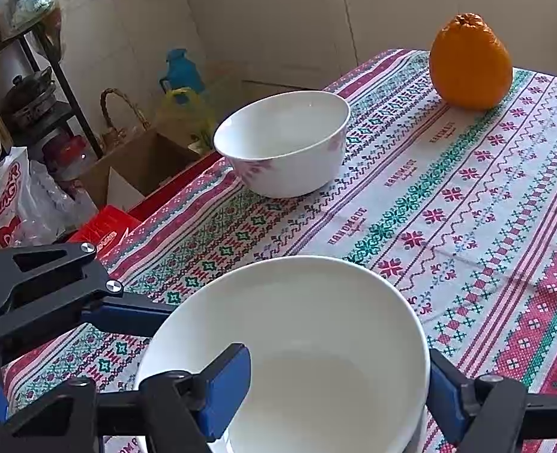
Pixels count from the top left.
distance between the spot at (359, 446) and the spot at (14, 161) (cm): 116.0
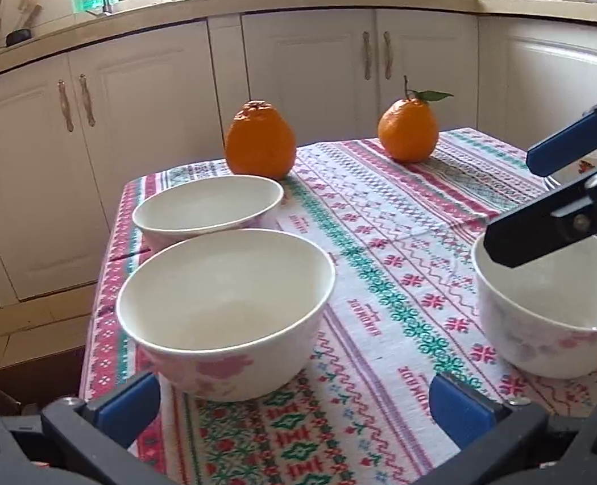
distance between the spot at (588, 410) and the spot at (140, 175) (cm): 112.5
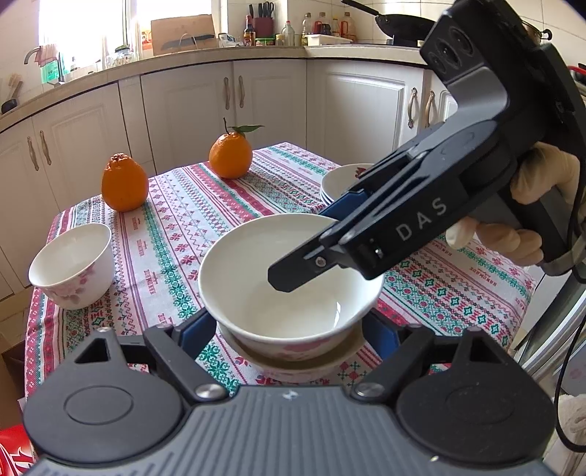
distance between the spot at (357, 135) and the spot at (416, 219) (cm): 107.3
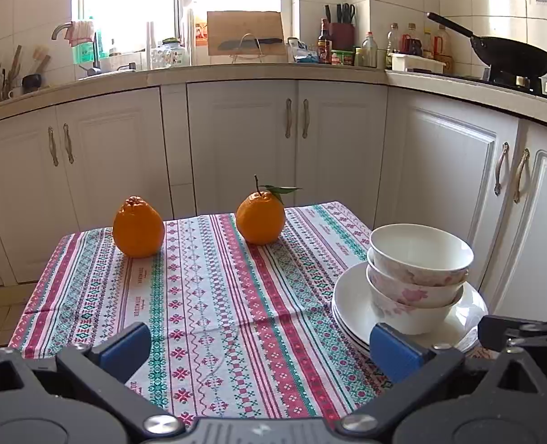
distance between the spot at (410, 385) and the spot at (473, 80) (cm): 98.4
